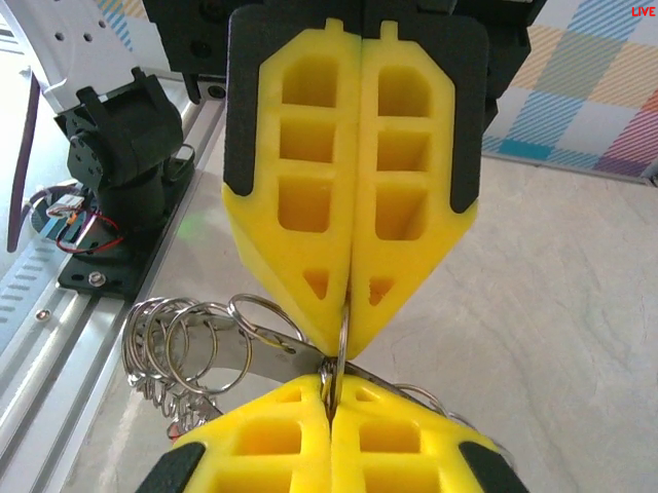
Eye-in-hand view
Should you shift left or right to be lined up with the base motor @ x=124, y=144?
left
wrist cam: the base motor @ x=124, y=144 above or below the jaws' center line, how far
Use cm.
0.7 up
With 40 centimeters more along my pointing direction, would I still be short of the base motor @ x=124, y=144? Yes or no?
no
